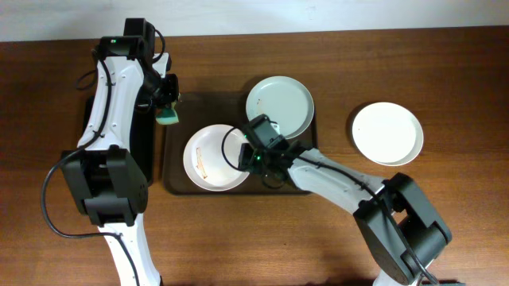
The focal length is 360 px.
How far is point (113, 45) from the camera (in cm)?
61.4
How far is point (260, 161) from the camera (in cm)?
78.5
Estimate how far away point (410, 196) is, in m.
0.47
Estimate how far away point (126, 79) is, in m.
0.58
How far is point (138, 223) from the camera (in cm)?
59.4
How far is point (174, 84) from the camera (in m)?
0.79
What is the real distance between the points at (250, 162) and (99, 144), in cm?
36.6
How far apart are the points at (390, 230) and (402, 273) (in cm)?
5.6
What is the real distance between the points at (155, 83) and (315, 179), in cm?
38.1
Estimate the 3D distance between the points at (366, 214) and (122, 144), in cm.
34.9
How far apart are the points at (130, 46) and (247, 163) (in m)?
0.34
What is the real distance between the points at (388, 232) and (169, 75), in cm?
55.5
